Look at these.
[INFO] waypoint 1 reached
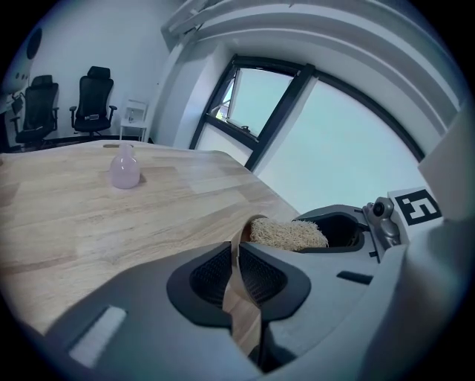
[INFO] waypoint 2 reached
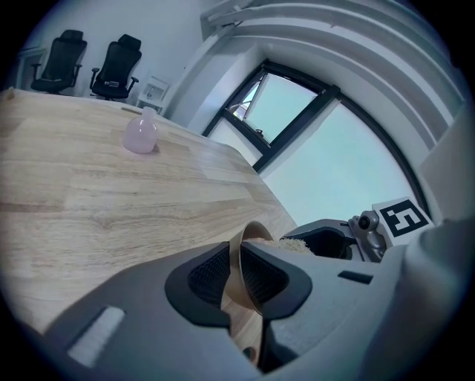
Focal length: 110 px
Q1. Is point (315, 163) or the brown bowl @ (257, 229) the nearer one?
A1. the brown bowl @ (257, 229)

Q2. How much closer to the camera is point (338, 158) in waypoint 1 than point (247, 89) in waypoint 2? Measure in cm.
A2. 48.7 cm

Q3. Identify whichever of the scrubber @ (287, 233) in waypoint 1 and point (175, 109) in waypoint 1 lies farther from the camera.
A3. point (175, 109) in waypoint 1

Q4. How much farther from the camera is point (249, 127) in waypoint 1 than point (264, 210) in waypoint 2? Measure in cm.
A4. 68.4 cm

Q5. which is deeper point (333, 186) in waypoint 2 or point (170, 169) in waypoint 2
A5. point (333, 186) in waypoint 2

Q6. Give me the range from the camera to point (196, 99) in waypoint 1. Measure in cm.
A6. roughly 107.8 cm

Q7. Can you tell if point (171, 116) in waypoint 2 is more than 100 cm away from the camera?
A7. yes

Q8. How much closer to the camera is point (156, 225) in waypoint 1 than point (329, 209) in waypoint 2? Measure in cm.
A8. 56.2 cm

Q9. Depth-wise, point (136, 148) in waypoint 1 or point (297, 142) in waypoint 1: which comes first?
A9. point (136, 148) in waypoint 1

